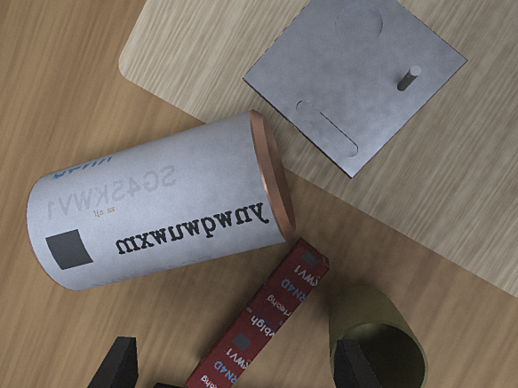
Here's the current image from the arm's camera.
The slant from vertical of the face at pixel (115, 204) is 84 deg.
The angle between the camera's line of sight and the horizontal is 81 deg.
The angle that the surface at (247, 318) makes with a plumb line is 89 deg.
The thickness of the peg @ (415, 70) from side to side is 0.5 cm.
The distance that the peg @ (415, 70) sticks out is 3.0 cm.
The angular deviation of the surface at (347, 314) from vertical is 0 deg.
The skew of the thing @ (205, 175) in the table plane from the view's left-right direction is 15 deg.
